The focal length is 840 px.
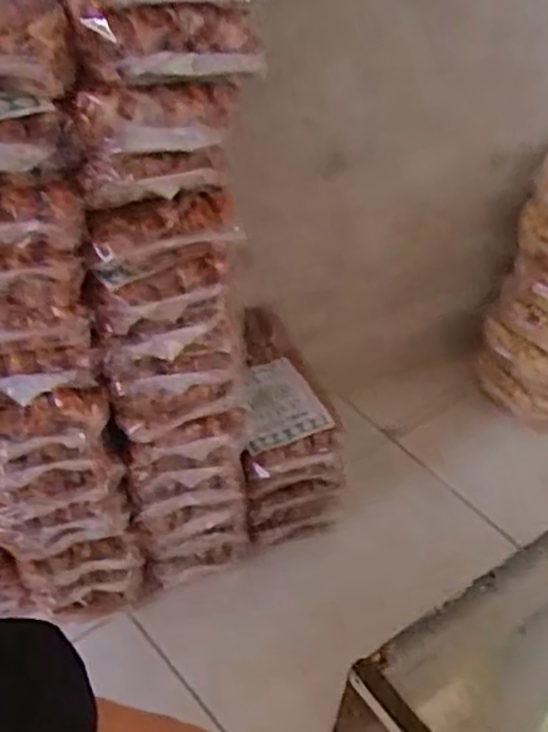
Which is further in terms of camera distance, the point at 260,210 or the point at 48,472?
the point at 260,210

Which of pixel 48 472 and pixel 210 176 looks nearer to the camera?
pixel 210 176

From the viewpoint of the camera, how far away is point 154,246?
0.573 m

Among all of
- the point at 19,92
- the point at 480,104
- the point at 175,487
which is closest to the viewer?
the point at 19,92

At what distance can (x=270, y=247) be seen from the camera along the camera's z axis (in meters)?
0.891

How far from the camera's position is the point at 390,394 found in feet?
3.603

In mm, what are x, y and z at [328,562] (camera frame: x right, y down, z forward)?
(58, 210, 891)

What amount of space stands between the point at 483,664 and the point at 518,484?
440 mm

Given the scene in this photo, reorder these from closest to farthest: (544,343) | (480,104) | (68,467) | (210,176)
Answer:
(210,176)
(68,467)
(480,104)
(544,343)

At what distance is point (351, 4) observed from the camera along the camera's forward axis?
788mm

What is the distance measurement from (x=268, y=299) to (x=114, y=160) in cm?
42.2

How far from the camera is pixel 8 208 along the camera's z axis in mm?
518

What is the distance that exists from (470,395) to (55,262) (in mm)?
702

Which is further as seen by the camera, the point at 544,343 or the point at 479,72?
the point at 544,343

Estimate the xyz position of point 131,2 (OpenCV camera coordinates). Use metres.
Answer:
(-0.076, -0.191, 0.464)

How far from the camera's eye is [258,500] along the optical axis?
85.7 cm

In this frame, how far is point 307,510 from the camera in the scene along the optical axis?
0.896 meters

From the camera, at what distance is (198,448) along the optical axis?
0.733m

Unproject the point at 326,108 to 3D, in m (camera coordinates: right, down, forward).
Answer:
(0.048, -0.239, 0.817)

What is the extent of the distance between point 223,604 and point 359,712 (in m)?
0.239

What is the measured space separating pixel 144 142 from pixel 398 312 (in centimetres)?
59.0

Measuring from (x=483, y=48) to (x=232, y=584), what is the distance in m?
0.583

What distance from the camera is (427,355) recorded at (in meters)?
1.119
